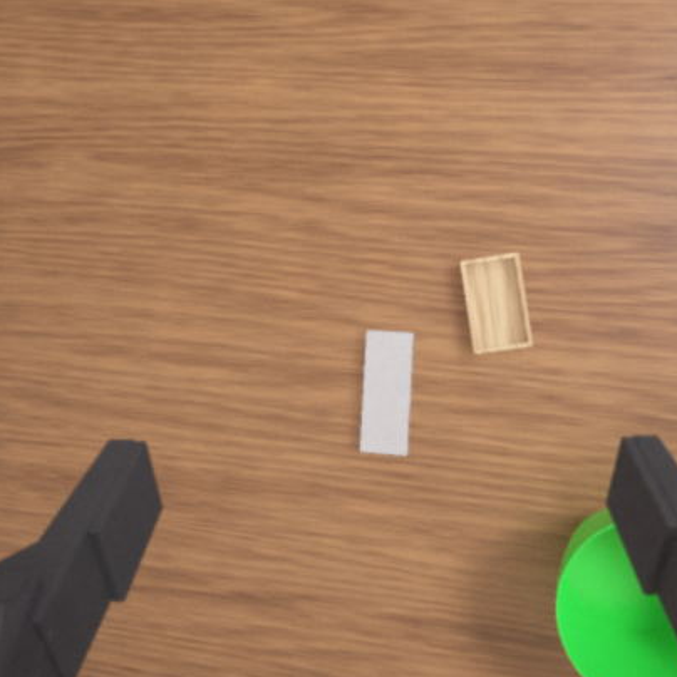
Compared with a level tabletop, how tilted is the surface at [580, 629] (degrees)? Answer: 76 deg
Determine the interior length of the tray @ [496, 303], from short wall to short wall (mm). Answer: 60 mm
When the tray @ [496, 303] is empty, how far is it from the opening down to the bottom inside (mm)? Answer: 8 mm
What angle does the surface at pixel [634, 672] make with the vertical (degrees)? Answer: 13 deg
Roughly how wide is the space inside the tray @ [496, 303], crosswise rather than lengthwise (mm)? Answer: 35 mm
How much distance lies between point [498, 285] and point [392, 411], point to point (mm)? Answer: 117 mm
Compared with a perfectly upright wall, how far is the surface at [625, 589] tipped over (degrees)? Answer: 90 deg
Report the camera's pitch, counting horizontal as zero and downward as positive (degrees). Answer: 76 deg
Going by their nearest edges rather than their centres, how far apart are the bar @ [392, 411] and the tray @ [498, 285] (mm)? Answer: 41 mm
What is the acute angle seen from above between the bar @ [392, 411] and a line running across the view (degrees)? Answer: 87 deg
